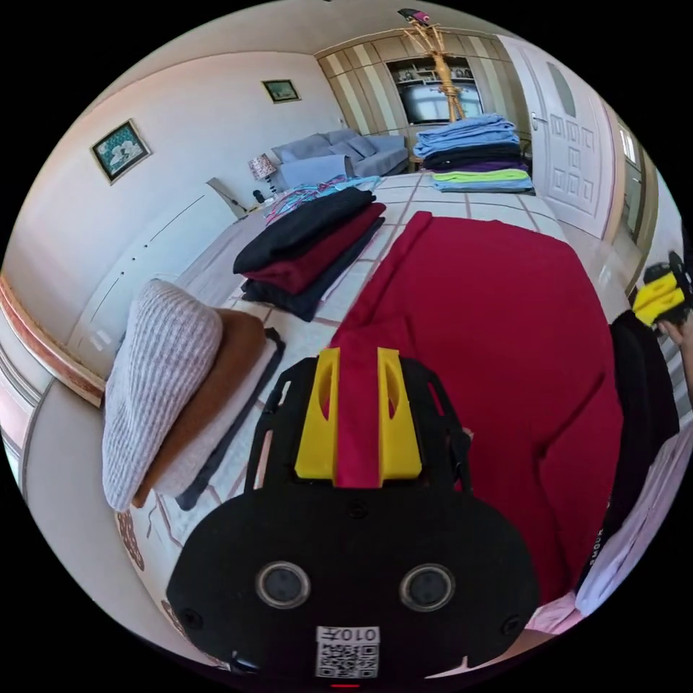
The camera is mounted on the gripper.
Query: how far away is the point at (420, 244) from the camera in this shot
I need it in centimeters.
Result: 38.3 cm
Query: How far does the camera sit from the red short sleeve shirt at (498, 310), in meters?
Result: 0.247 m
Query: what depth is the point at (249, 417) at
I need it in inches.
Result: 11.8 in
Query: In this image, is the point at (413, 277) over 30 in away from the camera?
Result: No
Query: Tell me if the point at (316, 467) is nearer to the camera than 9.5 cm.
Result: Yes
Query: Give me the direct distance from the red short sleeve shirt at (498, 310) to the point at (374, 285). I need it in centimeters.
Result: 21.1 cm
